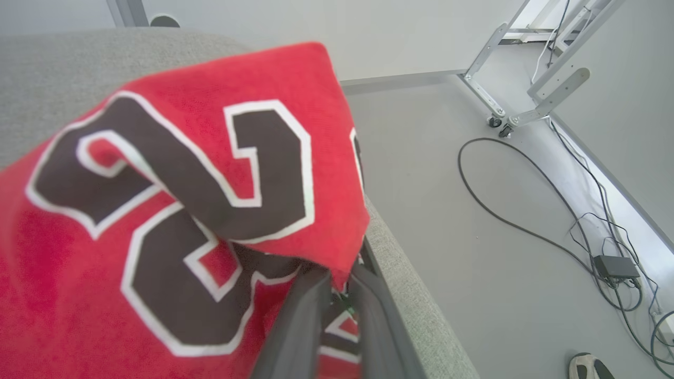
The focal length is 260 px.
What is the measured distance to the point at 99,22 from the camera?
0.315 meters

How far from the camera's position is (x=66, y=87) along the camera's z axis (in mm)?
178

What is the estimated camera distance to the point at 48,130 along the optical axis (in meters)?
0.158

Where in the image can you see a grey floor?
(447,221)

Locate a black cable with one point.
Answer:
[476, 198]

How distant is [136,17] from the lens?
0.341 m

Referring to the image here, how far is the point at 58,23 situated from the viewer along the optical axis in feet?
0.964
